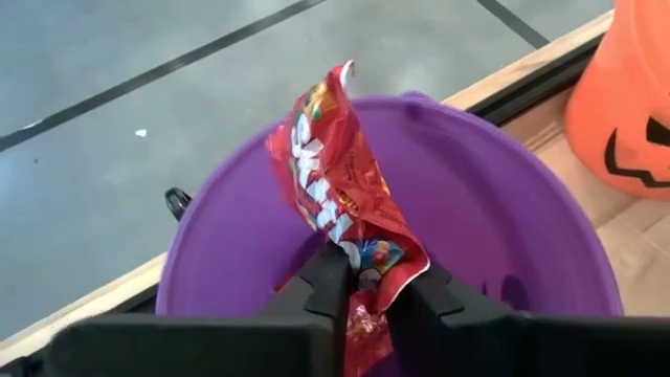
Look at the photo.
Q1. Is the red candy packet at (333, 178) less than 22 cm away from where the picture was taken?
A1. Yes.

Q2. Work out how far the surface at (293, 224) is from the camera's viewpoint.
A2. Close to 15 cm.

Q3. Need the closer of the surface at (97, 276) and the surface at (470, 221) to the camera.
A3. It's the surface at (470, 221).

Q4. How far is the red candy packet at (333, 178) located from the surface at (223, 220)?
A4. ~6 cm

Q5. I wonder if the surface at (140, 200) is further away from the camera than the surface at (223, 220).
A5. Yes.

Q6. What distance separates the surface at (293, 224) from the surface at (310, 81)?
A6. Close to 136 cm.

